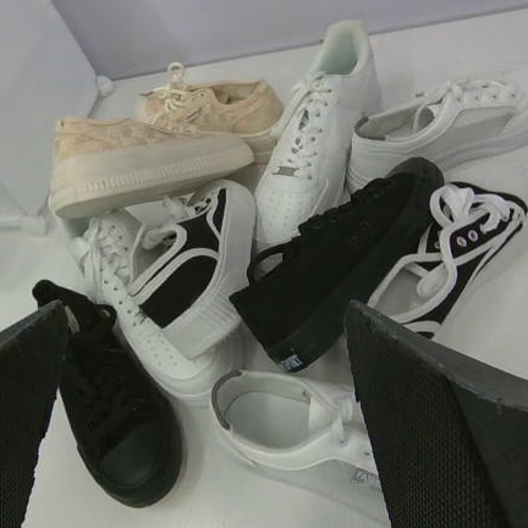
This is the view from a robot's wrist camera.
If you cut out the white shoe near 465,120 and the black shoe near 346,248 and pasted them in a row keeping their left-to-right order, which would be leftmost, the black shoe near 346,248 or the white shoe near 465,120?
The black shoe
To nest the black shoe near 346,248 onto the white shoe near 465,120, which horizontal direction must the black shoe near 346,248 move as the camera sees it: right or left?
Right
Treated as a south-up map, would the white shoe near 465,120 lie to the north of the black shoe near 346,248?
No
